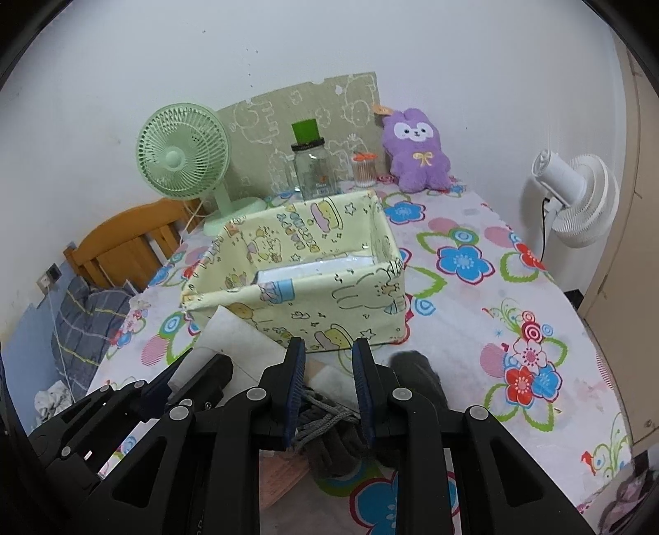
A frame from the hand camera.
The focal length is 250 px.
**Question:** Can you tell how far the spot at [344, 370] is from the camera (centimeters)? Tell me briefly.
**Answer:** Along the camera's viewing axis, the spot at [344, 370] is 22.7 cm out.

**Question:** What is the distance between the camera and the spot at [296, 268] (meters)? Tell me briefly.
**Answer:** Looking through the camera, the spot at [296, 268] is about 0.344 m away.

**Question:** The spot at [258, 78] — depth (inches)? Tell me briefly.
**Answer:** The range from the camera to the spot at [258, 78] is 17.9 in.

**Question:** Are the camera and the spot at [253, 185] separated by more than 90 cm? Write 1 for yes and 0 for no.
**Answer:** 0

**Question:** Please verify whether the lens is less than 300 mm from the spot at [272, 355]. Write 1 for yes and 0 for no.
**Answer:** 1

